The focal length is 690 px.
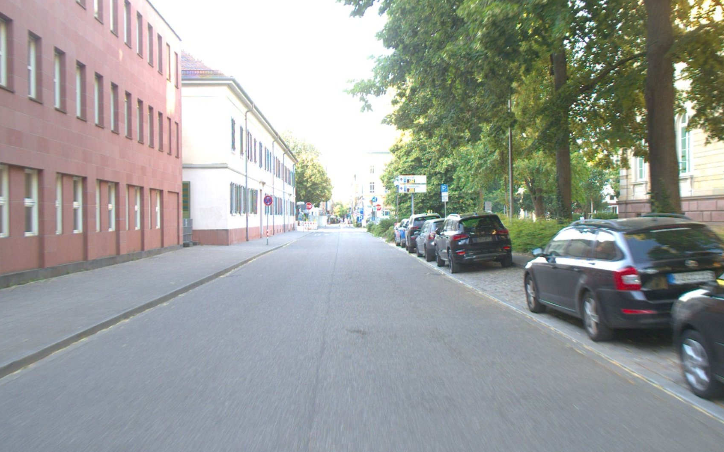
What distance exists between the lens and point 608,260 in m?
8.34

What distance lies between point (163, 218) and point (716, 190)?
25.7 m

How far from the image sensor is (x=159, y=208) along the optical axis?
28.7 metres

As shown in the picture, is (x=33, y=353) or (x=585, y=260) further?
(x=585, y=260)

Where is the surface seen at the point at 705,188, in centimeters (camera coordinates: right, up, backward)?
(1706, 179, -3396)

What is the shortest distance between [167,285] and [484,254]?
8699mm

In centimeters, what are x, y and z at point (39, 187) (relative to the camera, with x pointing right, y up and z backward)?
(-775, 87, -1679)

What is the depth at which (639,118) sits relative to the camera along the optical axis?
2038 cm

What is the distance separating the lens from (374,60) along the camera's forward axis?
18717 mm

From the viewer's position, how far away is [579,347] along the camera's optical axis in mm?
8439

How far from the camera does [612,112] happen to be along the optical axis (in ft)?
72.5

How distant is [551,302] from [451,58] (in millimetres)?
4799

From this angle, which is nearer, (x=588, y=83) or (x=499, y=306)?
(x=499, y=306)

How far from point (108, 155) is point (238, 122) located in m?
19.0

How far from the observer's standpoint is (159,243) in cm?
2810

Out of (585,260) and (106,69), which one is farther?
(106,69)

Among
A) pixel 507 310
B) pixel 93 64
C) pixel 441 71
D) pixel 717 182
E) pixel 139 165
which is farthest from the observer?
pixel 717 182

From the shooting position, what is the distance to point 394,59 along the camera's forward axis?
17.6 meters

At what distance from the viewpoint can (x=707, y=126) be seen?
2305 cm

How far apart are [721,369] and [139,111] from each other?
23387 millimetres

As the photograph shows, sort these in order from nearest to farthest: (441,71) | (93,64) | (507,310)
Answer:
1. (507,310)
2. (441,71)
3. (93,64)

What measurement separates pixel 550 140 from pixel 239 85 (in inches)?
830

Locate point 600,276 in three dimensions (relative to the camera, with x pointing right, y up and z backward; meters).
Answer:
(2.99, -0.61, -8.61)
